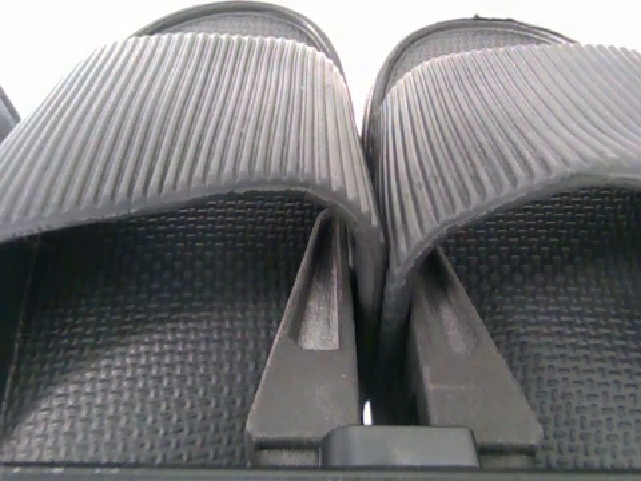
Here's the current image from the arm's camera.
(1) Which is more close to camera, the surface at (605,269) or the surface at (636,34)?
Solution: The surface at (605,269).
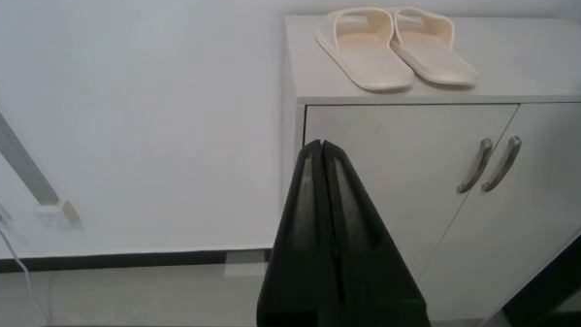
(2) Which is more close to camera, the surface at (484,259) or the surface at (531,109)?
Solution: The surface at (531,109).
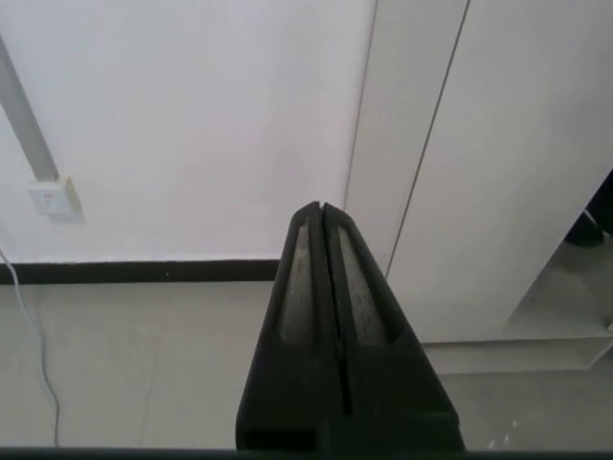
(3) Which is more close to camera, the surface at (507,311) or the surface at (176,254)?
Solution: The surface at (507,311).
